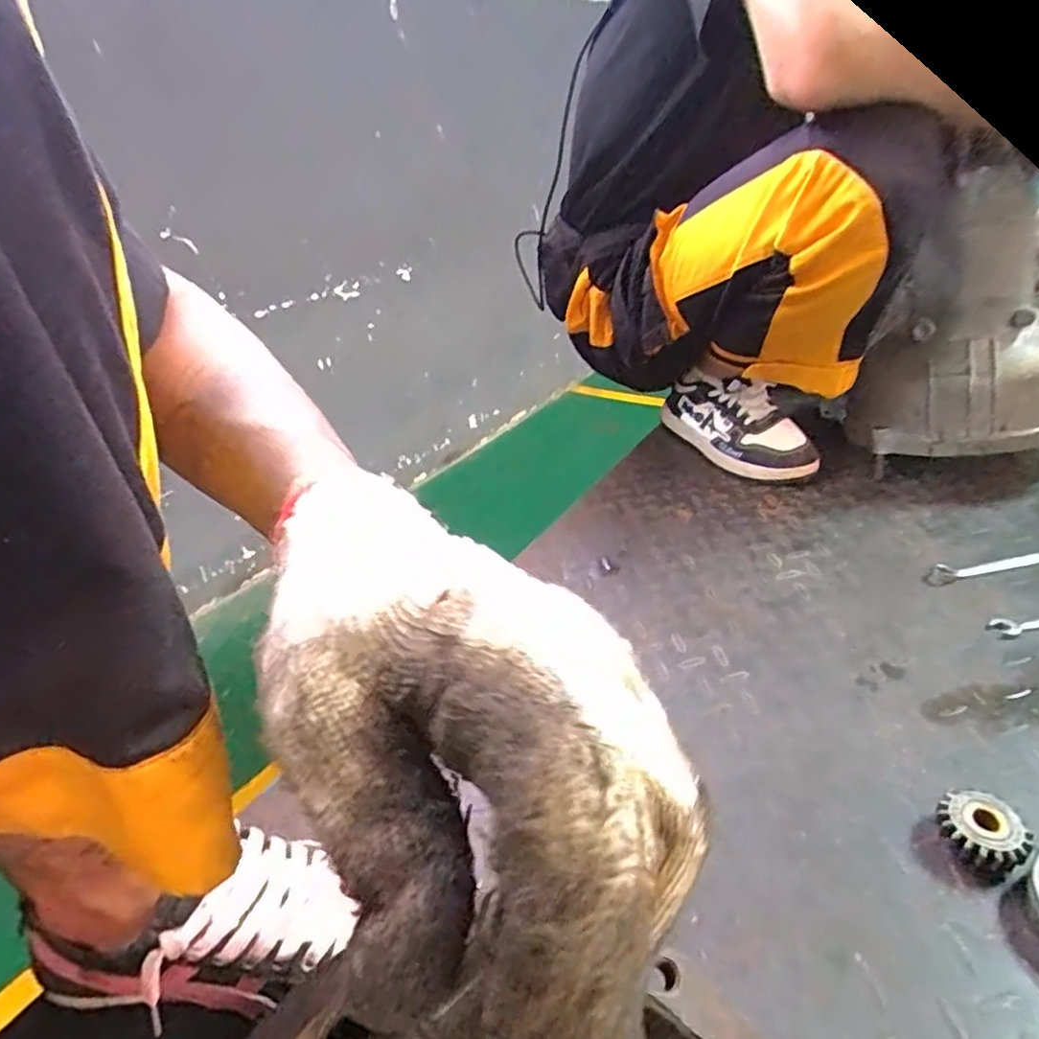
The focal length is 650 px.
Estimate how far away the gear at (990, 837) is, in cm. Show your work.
Opposite edges: (941, 833), (1032, 833)
Actual size ≈ 5.6 cm
Size in the image = 1032 - 941 = 91 px
Depth = focal length × actual size / size in the image = 650 × 5.6 / 91 = 40.0 cm
